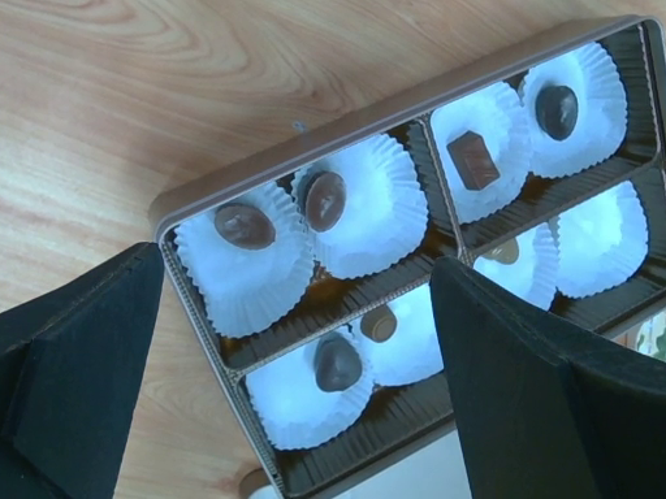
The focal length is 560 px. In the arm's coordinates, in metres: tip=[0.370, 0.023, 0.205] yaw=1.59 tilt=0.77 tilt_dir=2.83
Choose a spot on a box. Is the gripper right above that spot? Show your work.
Box: at (386, 116)
Spot straight below the gripper: (209, 181)
Gap right in the picture ≈ 0.093 m
Gap up in the picture ≈ 0.036 m
Picture right, in the arm's axes = (cos(yaw), sin(yaw)) = (cos(1.59), sin(1.59)) = (-0.019, 1.000)
Picture up, in the arm's axes = (-sin(yaw), cos(yaw)) = (-1.000, -0.019)
Move = gap right × picture right + gap up × picture up = 0.093 × (-0.019, 1.000) + 0.036 × (-1.000, -0.019) = (-0.038, 0.092) m
Target = tip + move = (0.370, 0.023) + (-0.038, 0.092) = (0.332, 0.115) m
Length of the move = √((-0.038)² + 0.092²) = 0.100 m
Lined up (within 0.02 m)? 0.100 ≥ 0.02, so no
